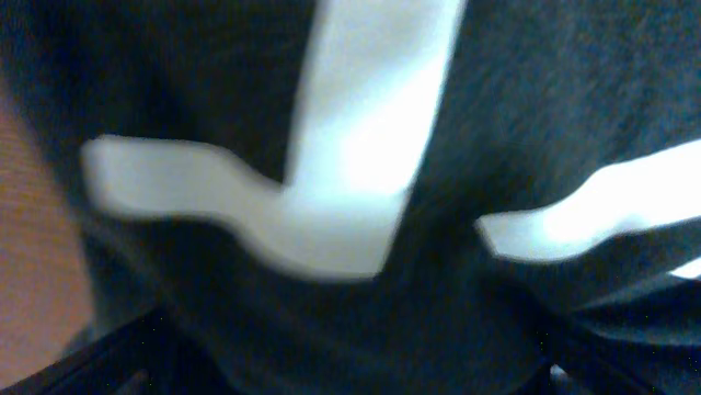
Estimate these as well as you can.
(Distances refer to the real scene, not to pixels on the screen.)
The segment joining the spot at pixel (42, 274) and the spot at pixel (22, 266) has a length of 1.9cm.
The distance of the spot at pixel (71, 288) from the spot at pixel (26, 324) is about 5.4cm.
The distance from the camera to the spot at pixel (570, 380) is 7.8cm.
